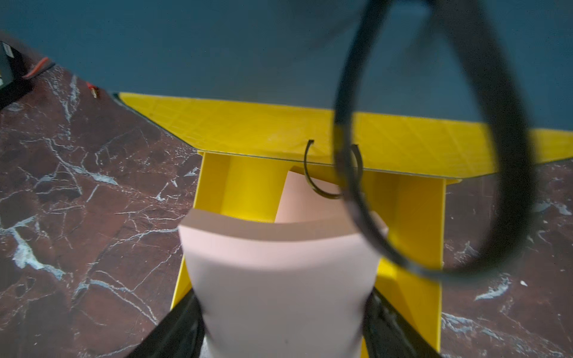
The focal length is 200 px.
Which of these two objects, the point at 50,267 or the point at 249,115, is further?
the point at 50,267

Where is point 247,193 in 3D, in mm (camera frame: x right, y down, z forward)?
(-36, 17, 213)

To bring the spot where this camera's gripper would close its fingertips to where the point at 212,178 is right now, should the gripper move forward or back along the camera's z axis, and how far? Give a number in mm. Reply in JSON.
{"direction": "forward", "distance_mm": 86}

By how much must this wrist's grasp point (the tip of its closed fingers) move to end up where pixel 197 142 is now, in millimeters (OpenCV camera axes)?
(-54, -70, 32)

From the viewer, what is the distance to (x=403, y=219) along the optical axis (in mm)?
190

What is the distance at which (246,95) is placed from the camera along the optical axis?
67 mm

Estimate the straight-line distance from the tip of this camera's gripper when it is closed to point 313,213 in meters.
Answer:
0.104

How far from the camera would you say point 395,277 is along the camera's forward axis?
0.623 feet

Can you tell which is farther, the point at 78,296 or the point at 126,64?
the point at 78,296

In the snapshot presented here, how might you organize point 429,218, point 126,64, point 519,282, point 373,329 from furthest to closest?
point 519,282
point 429,218
point 373,329
point 126,64

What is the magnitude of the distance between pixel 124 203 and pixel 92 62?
8.42 inches

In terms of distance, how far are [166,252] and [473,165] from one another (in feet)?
0.854

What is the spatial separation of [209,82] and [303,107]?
31 millimetres

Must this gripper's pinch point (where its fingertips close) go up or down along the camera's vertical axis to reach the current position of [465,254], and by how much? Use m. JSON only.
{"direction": "down", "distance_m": 0.020}

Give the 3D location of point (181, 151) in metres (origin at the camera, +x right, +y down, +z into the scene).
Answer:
(-0.116, -0.027, 0.233)

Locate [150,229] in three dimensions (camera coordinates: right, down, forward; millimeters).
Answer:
(-143, 55, 219)

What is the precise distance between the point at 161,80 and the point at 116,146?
0.235 meters

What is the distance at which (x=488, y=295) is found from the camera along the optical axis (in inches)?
7.38

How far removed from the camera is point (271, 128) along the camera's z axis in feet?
0.305

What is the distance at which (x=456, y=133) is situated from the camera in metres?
0.073

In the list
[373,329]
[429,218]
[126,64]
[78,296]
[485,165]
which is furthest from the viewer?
[78,296]

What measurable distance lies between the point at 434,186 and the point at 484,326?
0.469 feet

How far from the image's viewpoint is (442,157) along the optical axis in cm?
10.0

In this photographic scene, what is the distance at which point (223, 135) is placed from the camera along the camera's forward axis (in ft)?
0.357

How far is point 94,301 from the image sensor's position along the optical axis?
8.27 inches

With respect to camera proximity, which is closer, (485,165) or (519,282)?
(485,165)

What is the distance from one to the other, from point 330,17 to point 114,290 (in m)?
0.289
